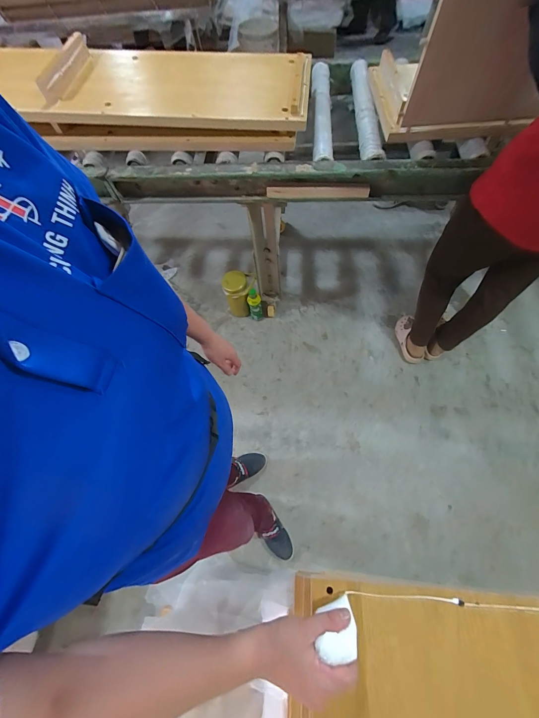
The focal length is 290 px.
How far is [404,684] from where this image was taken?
1.182 ft

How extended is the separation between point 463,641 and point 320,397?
95.4cm

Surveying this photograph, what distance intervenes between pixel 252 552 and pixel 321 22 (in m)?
2.80

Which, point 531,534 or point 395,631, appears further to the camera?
point 531,534

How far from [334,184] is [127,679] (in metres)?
1.09

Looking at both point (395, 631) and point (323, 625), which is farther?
point (395, 631)

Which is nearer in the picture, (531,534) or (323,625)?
(323,625)

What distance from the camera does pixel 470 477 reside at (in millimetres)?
1142

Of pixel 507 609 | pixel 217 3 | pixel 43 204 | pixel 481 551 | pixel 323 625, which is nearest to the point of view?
pixel 43 204

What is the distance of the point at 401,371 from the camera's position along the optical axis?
134.5 centimetres

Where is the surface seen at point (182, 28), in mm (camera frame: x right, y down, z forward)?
(-517, -1962, 1704)

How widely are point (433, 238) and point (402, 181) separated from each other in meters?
0.95

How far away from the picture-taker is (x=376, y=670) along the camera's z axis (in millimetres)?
364

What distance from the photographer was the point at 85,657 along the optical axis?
10.89 inches

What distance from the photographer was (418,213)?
1.74m

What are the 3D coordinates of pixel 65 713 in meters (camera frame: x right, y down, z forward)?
(-0.167, 0.290, 0.235)

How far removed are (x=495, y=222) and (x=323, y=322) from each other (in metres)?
0.78

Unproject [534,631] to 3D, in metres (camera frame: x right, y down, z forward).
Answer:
(0.342, 0.352, 0.371)

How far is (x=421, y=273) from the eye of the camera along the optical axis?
1523 mm

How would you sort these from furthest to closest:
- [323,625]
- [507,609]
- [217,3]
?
[217,3]
[507,609]
[323,625]

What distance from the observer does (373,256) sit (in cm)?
162.2

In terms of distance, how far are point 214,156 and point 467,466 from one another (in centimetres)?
146.6

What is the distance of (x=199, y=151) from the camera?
34.97 inches
